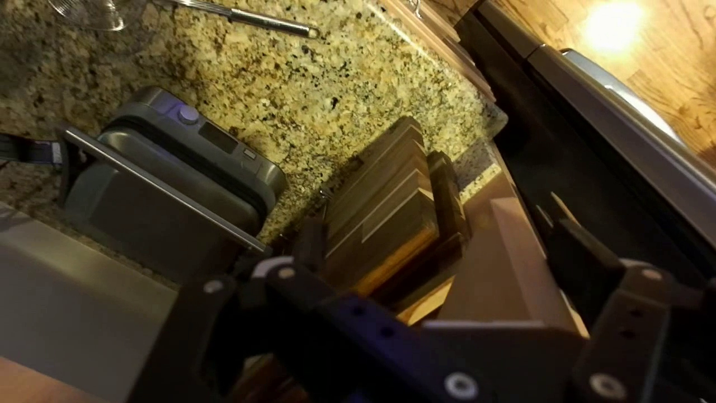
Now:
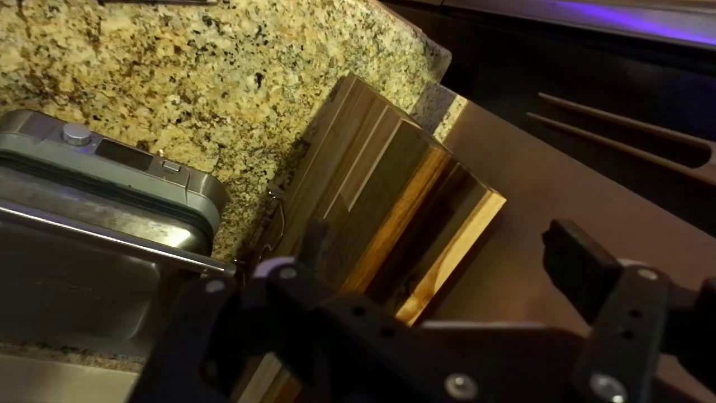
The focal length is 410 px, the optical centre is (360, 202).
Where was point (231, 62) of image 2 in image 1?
[316, 85]
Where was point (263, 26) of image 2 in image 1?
[348, 62]
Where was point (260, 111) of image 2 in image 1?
[329, 127]
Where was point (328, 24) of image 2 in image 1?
[402, 72]
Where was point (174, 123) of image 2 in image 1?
[261, 120]
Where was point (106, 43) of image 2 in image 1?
[226, 50]
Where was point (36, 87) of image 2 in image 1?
[169, 70]
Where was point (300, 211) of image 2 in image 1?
[335, 220]
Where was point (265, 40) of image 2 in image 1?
[347, 74]
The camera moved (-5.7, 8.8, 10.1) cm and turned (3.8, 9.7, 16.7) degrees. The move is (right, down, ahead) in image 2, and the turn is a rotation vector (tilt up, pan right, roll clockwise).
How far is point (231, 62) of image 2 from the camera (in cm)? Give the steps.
In image 1: (316, 85)
Lens distortion: small
Without the rotation = (316, 85) rotated by (-3.8, -9.7, -16.7) degrees = (217, 138)
Parallax in y = 138 - 62 = 76 px
Pixels from centre = 138 - 202 = -64 px
Depth = (focal length * move down - pixels from centre * move ahead) / parallax = (410 * 8.8 - (-64) * 10.1) / 76 = (3608 - (-646.4)) / 76 = 4254.4 / 76 = 56.0 cm
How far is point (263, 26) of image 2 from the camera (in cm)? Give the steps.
In image 1: (348, 62)
Lens distortion: small
Without the rotation = (348, 62) rotated by (-3.8, -9.7, -16.7) degrees = (243, 108)
Parallax in y = 108 - 26 = 82 px
Pixels from centre = 108 - 202 = -94 px
Depth = (focal length * move down - pixels from centre * move ahead) / parallax = (410 * 8.8 - (-94) * 10.1) / 82 = (3608 - (-949.4)) / 82 = 4557.4 / 82 = 55.6 cm
